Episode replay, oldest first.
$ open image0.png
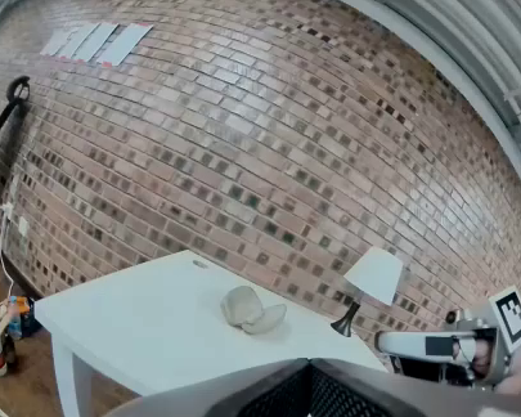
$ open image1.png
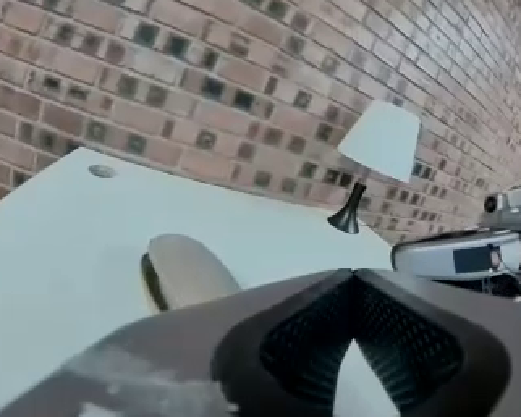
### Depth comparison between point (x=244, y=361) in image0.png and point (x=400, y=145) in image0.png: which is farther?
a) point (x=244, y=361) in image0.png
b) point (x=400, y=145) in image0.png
b) point (x=400, y=145) in image0.png

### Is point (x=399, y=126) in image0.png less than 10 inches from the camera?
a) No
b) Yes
a) No

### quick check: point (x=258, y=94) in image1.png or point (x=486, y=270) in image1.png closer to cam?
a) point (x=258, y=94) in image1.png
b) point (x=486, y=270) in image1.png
b) point (x=486, y=270) in image1.png

